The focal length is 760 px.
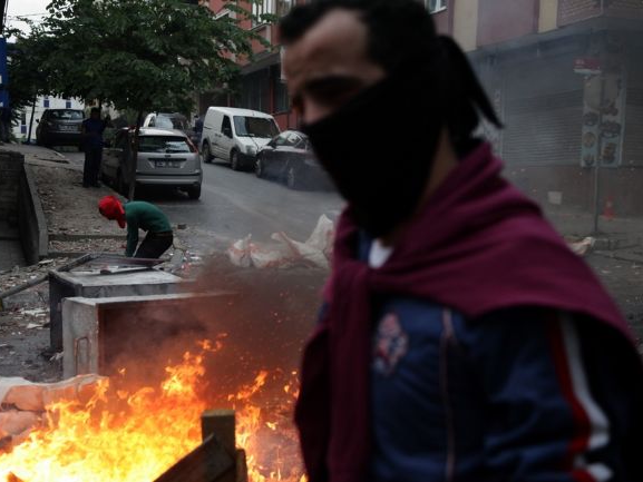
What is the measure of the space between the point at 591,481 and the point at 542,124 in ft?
55.3

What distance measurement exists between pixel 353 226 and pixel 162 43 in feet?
44.1

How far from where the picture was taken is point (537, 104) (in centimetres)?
1717

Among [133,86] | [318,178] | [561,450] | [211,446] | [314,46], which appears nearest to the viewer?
[561,450]

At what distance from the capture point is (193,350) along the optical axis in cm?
510

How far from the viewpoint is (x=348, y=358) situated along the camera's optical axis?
1263 millimetres

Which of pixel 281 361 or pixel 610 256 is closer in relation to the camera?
pixel 281 361

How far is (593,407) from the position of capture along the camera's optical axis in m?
1.06

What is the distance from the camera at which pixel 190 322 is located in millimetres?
5165

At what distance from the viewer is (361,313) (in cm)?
124

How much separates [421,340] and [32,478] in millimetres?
3261

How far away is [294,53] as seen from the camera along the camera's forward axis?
4.25ft

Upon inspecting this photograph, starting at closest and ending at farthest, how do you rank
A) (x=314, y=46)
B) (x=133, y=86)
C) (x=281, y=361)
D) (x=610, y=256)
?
1. (x=314, y=46)
2. (x=281, y=361)
3. (x=610, y=256)
4. (x=133, y=86)

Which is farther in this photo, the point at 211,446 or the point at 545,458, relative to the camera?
the point at 211,446

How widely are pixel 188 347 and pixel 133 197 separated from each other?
37.8ft

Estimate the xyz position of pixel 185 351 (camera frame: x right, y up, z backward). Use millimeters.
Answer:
(-902, -732, -5083)

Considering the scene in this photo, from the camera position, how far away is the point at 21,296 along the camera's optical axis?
972 centimetres

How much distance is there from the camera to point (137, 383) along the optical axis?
4.89m

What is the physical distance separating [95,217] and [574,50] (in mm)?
9944

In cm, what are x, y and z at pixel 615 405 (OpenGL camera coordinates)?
(43, -24, -110)

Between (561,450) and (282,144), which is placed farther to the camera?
(282,144)

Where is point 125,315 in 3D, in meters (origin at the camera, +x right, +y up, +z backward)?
(-1.31, -0.50, -5.11)

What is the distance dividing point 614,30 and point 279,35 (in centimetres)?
1505
